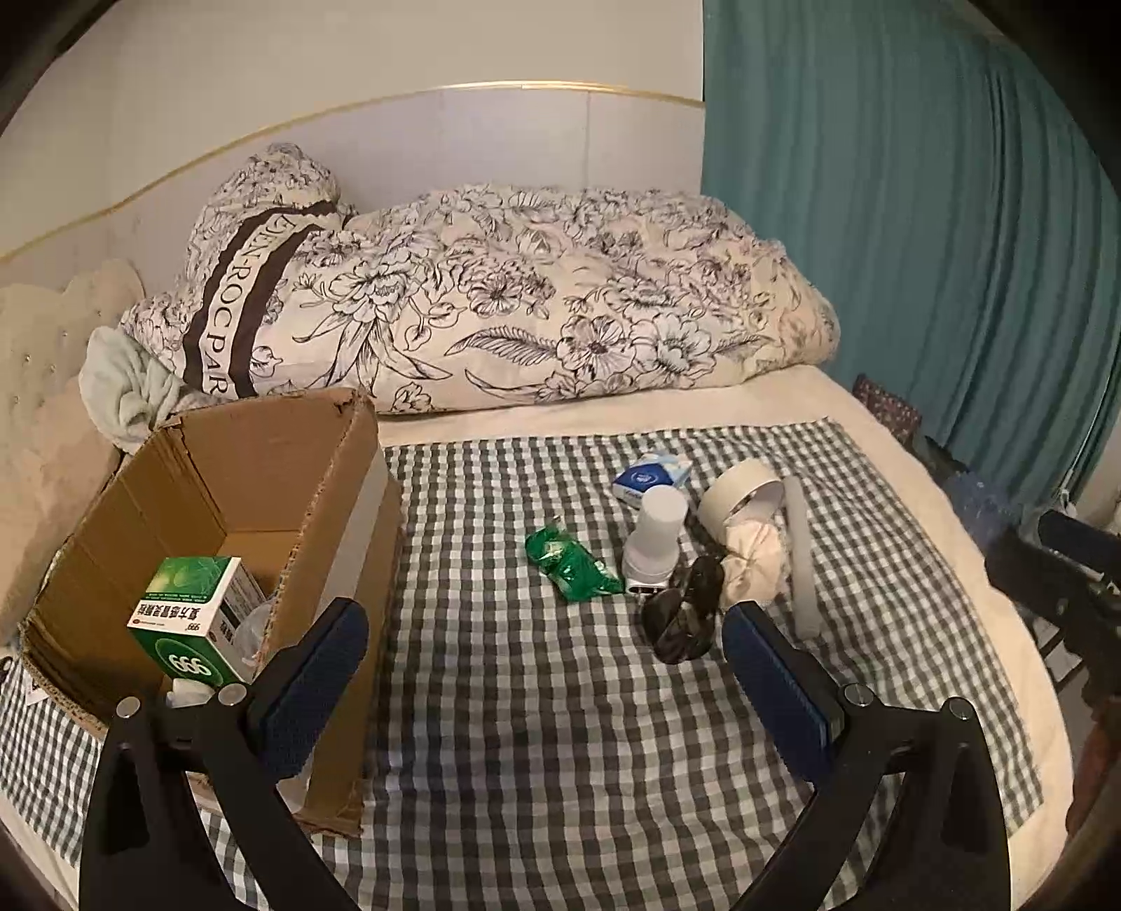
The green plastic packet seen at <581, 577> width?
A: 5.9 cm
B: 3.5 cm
B
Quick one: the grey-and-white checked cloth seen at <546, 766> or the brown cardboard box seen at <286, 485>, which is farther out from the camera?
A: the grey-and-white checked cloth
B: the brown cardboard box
B
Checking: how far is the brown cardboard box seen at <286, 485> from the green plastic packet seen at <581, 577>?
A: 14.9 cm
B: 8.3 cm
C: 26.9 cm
C
